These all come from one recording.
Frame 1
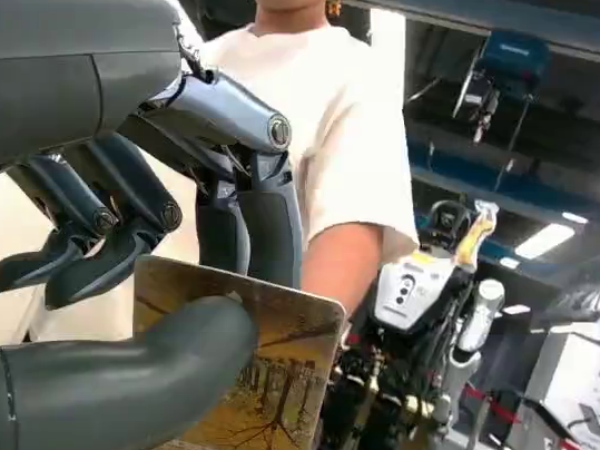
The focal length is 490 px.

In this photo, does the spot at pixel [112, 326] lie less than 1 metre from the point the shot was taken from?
Yes.
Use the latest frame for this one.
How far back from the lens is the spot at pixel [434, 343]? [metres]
2.06
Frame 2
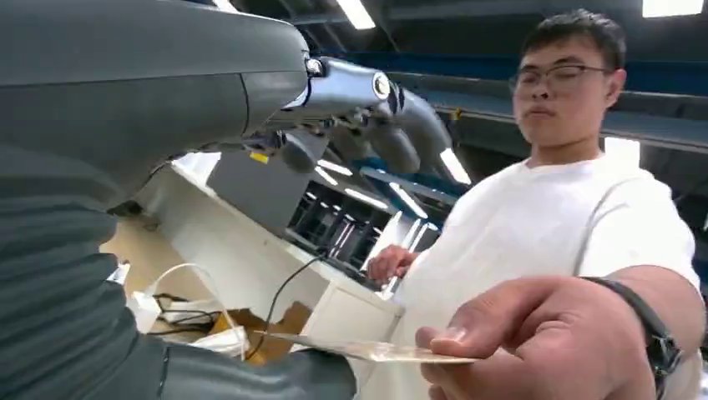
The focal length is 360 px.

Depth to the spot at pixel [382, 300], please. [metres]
0.63
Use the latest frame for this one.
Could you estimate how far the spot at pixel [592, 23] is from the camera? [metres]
0.57
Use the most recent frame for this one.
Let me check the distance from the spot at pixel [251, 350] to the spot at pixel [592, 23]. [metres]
0.79
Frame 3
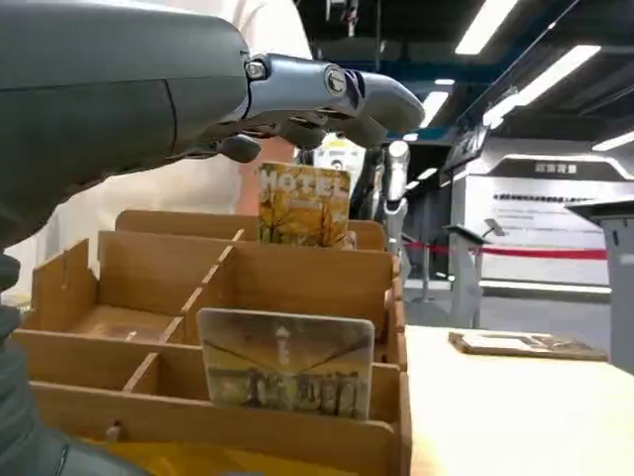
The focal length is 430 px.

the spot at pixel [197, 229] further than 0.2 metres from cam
Yes.
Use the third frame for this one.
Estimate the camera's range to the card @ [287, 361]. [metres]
0.13
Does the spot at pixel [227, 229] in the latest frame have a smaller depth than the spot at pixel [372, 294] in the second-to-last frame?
Yes.
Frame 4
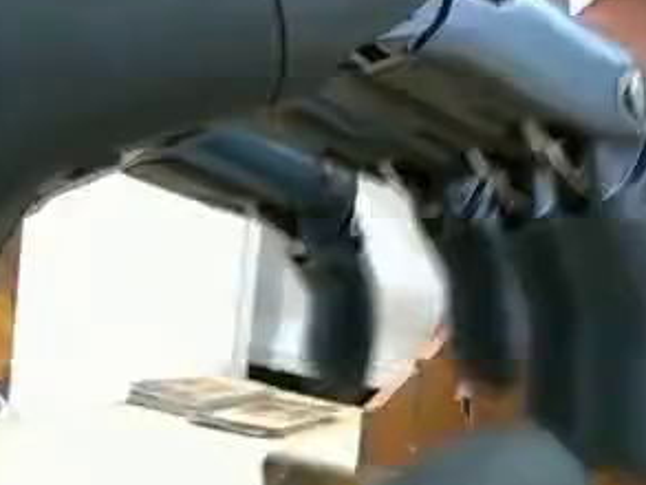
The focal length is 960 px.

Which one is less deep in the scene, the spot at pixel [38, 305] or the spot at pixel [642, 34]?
spot at pixel [38, 305]
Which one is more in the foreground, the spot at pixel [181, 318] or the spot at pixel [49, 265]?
spot at pixel [49, 265]
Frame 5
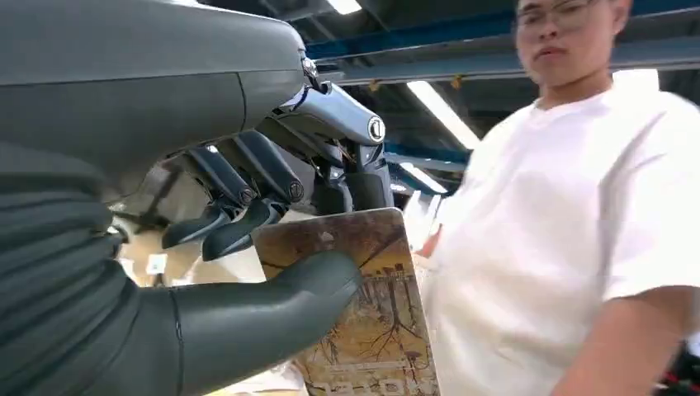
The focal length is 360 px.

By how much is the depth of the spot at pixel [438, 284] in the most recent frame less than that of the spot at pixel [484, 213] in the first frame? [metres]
1.43
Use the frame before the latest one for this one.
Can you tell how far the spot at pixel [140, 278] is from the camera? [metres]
0.66
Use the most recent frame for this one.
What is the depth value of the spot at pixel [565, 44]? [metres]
0.56
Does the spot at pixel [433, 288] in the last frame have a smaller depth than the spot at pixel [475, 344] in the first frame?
Yes.
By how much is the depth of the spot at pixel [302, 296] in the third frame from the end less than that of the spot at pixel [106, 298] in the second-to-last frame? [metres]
0.38
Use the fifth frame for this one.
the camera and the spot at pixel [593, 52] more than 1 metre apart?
No.
